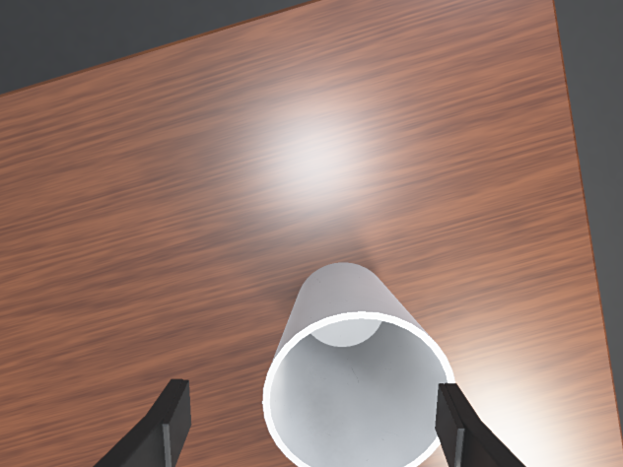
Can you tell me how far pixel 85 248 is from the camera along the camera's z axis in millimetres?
325

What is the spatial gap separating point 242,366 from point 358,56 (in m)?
0.214

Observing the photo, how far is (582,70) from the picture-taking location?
1042 millimetres

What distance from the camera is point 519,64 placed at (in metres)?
0.299

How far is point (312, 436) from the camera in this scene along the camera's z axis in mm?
254

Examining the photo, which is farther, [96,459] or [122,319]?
[96,459]

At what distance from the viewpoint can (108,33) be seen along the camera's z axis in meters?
1.016

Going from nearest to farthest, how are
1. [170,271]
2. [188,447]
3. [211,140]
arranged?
1. [211,140]
2. [170,271]
3. [188,447]

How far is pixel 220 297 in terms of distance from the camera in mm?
334

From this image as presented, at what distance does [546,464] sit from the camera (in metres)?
0.368

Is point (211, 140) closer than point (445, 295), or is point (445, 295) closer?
point (211, 140)

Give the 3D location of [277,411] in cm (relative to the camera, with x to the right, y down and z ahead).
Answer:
(-1.6, 8.4, 24.0)

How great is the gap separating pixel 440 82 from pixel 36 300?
291 mm

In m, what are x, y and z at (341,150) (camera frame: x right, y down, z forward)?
(0.018, -0.051, 0.311)

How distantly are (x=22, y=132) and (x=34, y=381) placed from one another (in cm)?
16.8

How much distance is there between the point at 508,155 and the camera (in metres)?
0.312

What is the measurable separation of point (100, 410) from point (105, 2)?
0.908m
